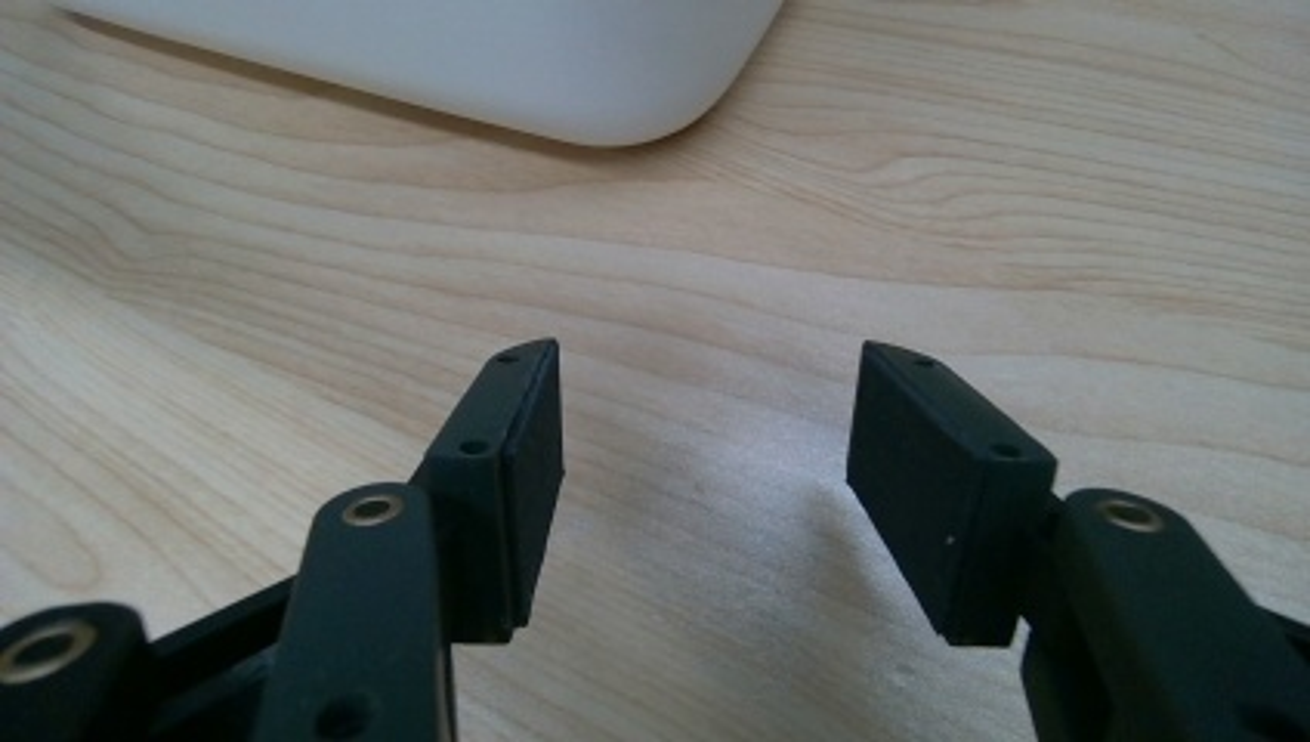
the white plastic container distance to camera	14cm
